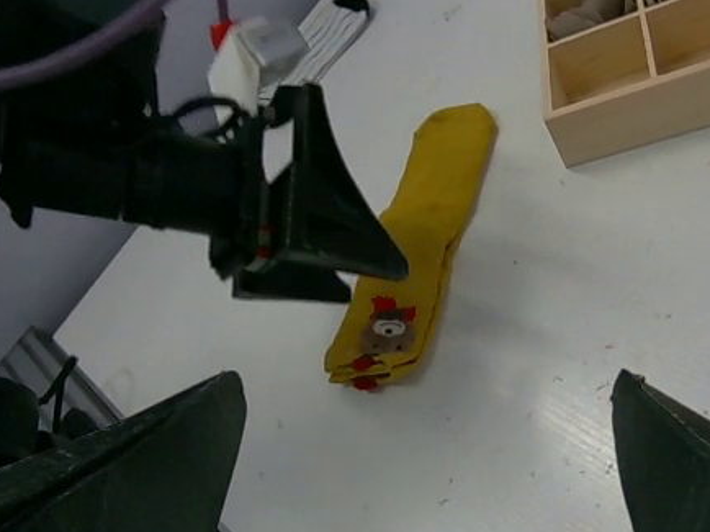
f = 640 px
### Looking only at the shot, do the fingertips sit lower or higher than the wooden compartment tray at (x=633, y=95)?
lower

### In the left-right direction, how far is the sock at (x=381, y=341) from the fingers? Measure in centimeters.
left 4.7 cm

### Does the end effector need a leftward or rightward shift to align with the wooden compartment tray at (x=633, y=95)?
right

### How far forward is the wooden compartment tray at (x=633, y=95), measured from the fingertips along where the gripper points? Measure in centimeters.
approximately 31.2 cm

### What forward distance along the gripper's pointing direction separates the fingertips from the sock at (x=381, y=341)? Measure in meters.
approximately 0.213 m

